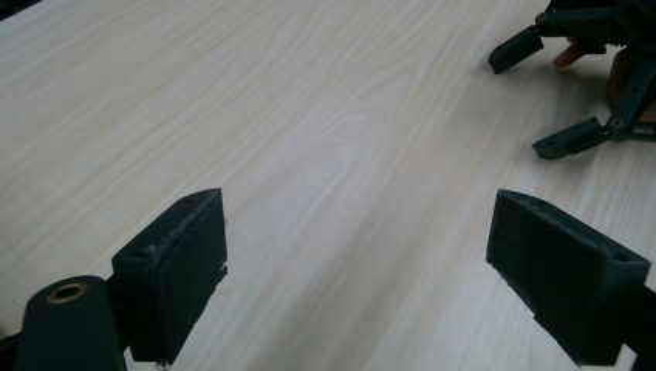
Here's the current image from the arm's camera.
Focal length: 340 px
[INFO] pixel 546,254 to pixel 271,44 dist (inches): 11.8
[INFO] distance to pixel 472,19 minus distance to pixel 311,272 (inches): 5.2
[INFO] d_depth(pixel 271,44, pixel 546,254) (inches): 9.5
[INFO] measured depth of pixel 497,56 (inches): 11.2
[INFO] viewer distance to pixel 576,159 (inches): 9.9
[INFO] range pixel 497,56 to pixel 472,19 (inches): 3.2
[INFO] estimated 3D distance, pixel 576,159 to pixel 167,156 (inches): 12.1
